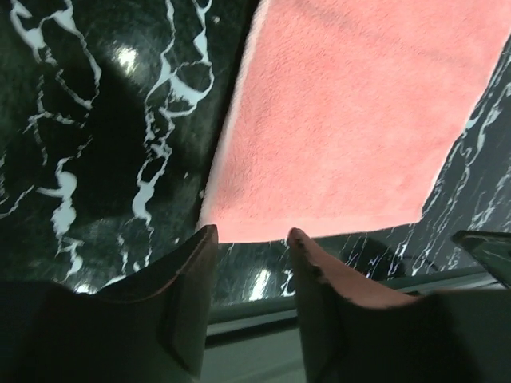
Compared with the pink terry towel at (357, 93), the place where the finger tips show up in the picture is lower.
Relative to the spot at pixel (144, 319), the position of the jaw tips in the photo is higher.
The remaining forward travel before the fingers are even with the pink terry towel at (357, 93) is 9.6 centimetres.
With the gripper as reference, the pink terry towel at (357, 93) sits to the right.
